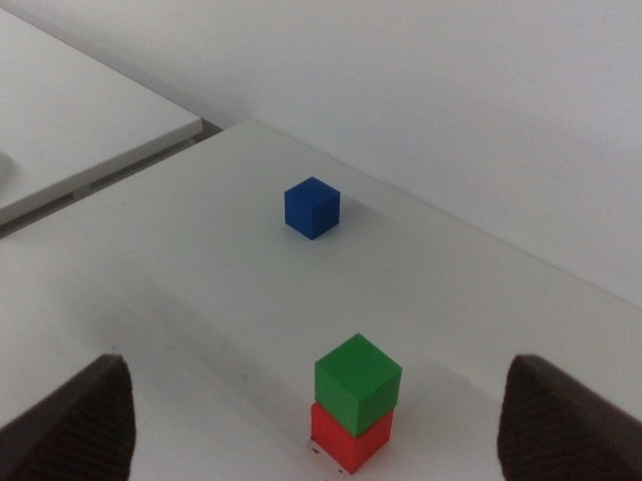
**the move, not forward, that aims the claw at the red cube located at (352,449)?
A: left: 50 mm; up: 260 mm
B: right: 50 mm; up: 260 mm
C: left: 50 mm; down: 260 mm
D: right: 50 mm; down: 260 mm**
D

**How far should you strafe to line up with the green cube located at (357,374)?
A: left: 51 mm
B: right: 51 mm**
B

**In the direction the gripper is pointing, how far off is the green cube located at (357,374)?
A: 607 mm
B: 306 mm
C: 1205 mm**
B

**Is the gripper going to be short of the red cube located at (352,449) even after moving 400 mm in the direction it points?
A: Yes
B: No**
B

